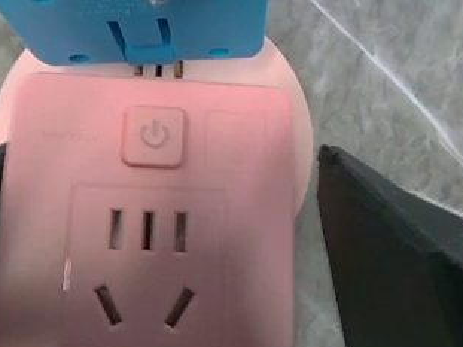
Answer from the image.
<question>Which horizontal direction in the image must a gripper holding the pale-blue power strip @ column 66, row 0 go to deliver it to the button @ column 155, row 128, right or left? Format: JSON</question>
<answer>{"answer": "right"}</answer>
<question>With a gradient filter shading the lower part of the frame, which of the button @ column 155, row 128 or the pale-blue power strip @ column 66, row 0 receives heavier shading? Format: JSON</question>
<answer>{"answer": "the button"}</answer>
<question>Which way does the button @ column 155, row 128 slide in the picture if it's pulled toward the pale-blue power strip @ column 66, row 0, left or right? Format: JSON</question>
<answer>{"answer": "left"}</answer>
